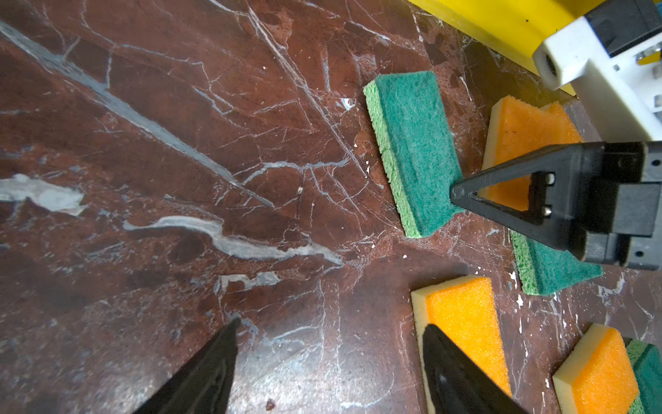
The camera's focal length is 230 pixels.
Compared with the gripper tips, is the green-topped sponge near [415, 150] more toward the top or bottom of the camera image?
The green-topped sponge near [415, 150] is nearer the top of the camera image than the gripper tips.

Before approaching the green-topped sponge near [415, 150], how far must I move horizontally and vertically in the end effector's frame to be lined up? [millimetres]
It's 71 mm right and 42 mm up.

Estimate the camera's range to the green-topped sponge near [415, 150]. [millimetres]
It's roughly 185 mm from the lens.

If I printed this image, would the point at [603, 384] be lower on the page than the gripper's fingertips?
Yes.

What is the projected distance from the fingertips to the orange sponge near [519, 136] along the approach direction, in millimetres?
176 mm or so.

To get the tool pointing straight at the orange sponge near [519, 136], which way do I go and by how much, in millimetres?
Jog 195 mm right and 41 mm up.

